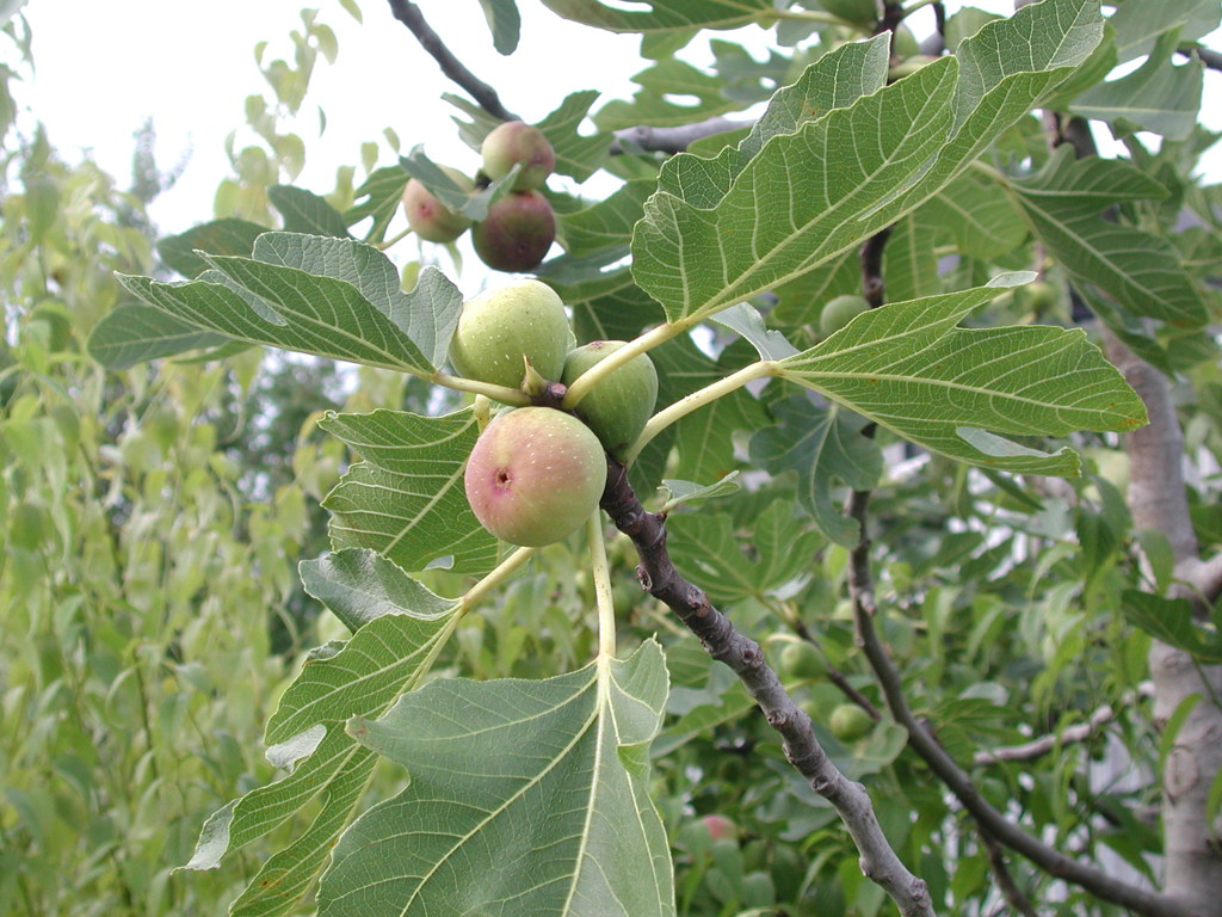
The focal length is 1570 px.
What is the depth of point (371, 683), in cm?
52.2
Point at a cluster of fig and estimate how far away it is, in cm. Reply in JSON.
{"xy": [543, 442], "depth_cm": 45.8}
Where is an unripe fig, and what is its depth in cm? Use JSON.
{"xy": [536, 475], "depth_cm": 45.6}
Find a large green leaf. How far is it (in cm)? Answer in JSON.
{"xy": [969, 380], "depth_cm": 50.2}
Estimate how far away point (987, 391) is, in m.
0.503
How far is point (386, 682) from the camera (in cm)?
52.6
